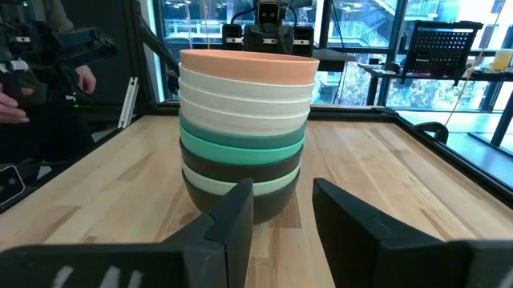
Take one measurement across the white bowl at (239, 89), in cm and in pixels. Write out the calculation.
Actual size ≈ 12.7 cm
Edge pixels: (180, 77), (311, 94)
Apparent size = sqrt((311 - 180)^2 + (94 - 77)^2) = 132 px
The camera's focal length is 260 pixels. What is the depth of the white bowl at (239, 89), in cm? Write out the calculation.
Distance = focal length * actual size / apparent size = 260 * 12.7 / 132 = 25.0 cm
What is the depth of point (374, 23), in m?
3.564
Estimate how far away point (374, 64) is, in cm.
271.8
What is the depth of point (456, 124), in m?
3.421
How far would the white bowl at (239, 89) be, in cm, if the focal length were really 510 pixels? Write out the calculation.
Distance = focal length * actual size / apparent size = 510 * 12.7 / 132 = 49.1 cm
